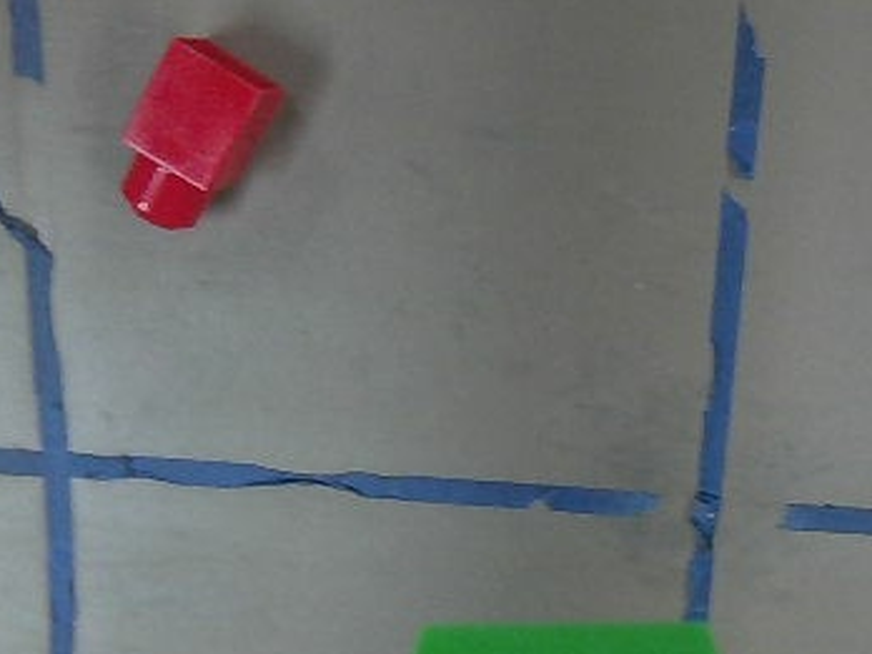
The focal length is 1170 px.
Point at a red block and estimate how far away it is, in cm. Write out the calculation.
Pixel: (206, 111)
Edges: (141, 216), (236, 57)
Apparent span = sqrt((236 - 141)^2 + (216 - 57)^2) = 185 px
Actual span ≈ 5.9 cm
Distance from the camera = focal length * actual span / apparent span = 1170 * 5.9 / 185 = 37.3 cm
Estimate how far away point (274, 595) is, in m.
0.437
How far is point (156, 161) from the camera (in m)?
0.362
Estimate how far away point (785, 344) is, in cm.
40.7
